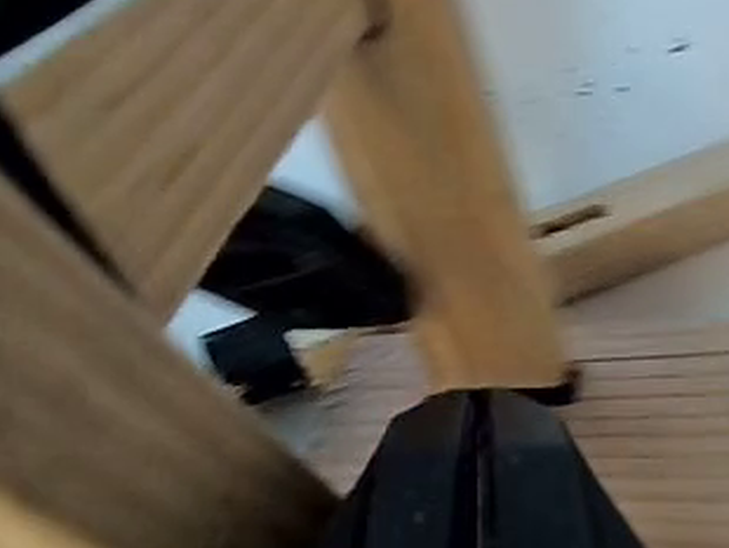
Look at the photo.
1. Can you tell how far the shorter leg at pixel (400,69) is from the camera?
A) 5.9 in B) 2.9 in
A) 5.9 in
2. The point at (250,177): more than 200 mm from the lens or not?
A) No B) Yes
A) No
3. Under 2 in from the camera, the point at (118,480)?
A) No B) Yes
A) No
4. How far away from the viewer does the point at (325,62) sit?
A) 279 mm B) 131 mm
B) 131 mm
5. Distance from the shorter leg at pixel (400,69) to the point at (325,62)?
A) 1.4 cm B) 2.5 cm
B) 2.5 cm
